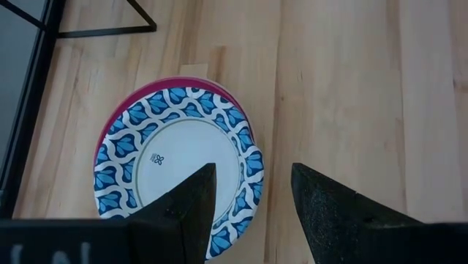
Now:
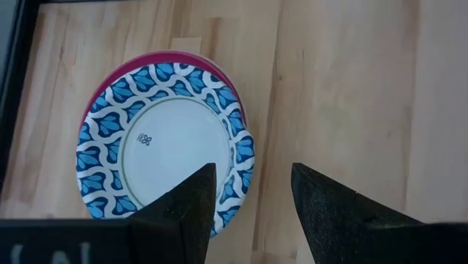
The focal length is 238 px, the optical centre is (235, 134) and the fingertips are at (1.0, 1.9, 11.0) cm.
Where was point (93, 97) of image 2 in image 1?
[110, 121]
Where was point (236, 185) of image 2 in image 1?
[248, 197]
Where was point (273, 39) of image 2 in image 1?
[274, 64]
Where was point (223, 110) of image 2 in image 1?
[232, 128]
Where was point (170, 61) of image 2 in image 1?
[182, 85]
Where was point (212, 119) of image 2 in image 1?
[221, 137]
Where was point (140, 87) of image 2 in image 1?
[154, 110]
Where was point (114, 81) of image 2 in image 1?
[131, 104]
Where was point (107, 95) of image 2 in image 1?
[124, 118]
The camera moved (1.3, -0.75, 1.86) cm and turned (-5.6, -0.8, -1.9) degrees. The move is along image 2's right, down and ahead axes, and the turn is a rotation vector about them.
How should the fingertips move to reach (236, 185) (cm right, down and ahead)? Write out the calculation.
Same point in image 1: (248, 197)
Lens distortion: small
Corrected for the turn = (248, 197) rotated by (5.6, 0.8, 1.9) degrees = (249, 173)
Shift in x = 249 − 236 = 13 px
Pixels from centre = 249 − 235 = 14 px
Depth = (focal length × move right − pixels from centre × move ahead) ÷ shift = (238 × 1.3 − 14 × 1.86) ÷ 13 = (309.4 − 26.04) ÷ 13 = 283.36 ÷ 13 = 21.8 cm
Right of the camera = (x − centre x) × depth ÷ focal length = (236 − 235) × 21.8 ÷ 238 = 0.1 cm
Down from the camera = (y − centre y) × depth ÷ focal length = (185 − 134) × 21.8 ÷ 238 = 4.7 cm
Offset = (right, down, depth) − fingertips = (0.1, 4.7, 21.8) − (1.0, 1.9, 11.0) = (-0.9, 2.8, 10.8) cm
Between the fingers? no
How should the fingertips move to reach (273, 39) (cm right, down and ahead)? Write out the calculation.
Same point in image 1: (274, 64)
Lens distortion: small
Corrected for the turn = (274, 64) rotated by (5.6, 0.8, 1.9) degrees = (282, 39)
Shift in x = 282 − 273 = 9 px, too small to triangulate
Depth by eye ≈ 27.6 cm
Right of the camera = (x − centre x) × depth ÷ focal length = (273 − 235) × 27.6 ÷ 238 = 4.4 cm
Down from the camera = (y − centre y) × depth ÷ focal length = (39 − 134) × 27.6 ÷ 238 = -11.0 cm
Offset = (right, down, depth) − fingertips = (4.4, -11.0, 27.6) − (1.0, 1.9, 11.0) = (3.4, -12.9, 16.6) cm
Between the fingers? no
